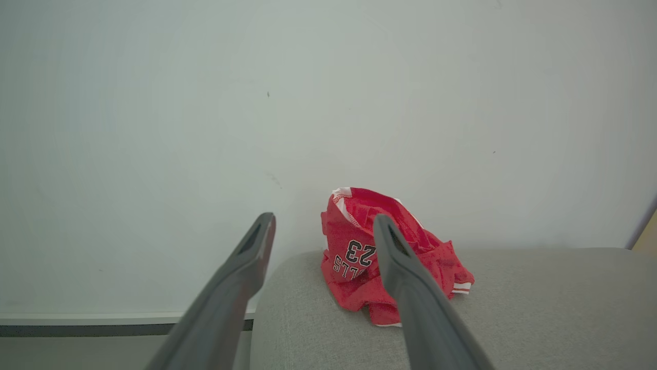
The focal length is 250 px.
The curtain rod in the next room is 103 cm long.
Q: Work out which of the sofa seen at (538, 309) and the spot at pixel (131, 310) is closer to the camera. Use a full sentence.
A: Comparing the sofa seen at (538, 309) and the spot at pixel (131, 310), the smaller distance from the camera belongs to the sofa seen at (538, 309).
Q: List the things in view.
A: Red garment, grey fabric surface, pale wall, gripper fingers
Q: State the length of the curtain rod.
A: The curtain rod is 103 cm long.
Q: Does the spot at pixel (417, 86) or the spot at pixel (355, 291) sit farther from the camera? Use a full sentence.
A: Of the spot at pixel (417, 86) and the spot at pixel (355, 291), the one with the larger depth is the spot at pixel (417, 86).
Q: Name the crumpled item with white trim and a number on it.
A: A red sports jersey
Q: Could you estimate how far the spot at pixel (156, 49) is from the camera? Round it. Use a full sentence.
A: The distance between the camera and the spot at pixel (156, 49) comes out to 0.40 metres.
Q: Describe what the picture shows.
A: A gripper's two dark fingers reach toward a crumpled red garment lying on a grey fabric surface in front of a plain pale wall.
